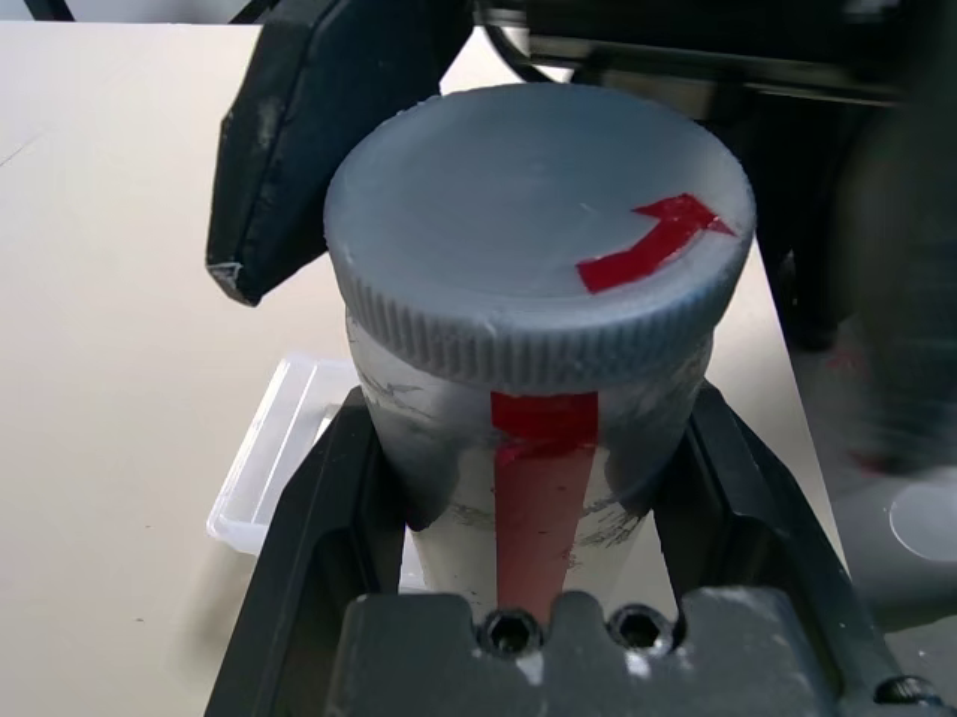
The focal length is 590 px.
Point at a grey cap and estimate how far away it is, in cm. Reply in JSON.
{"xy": [524, 223], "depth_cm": 7.1}
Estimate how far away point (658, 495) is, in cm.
10.3
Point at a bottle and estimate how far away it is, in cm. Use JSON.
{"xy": [539, 478], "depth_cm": 8.0}
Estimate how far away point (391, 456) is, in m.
0.094
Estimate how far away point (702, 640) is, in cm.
6.1
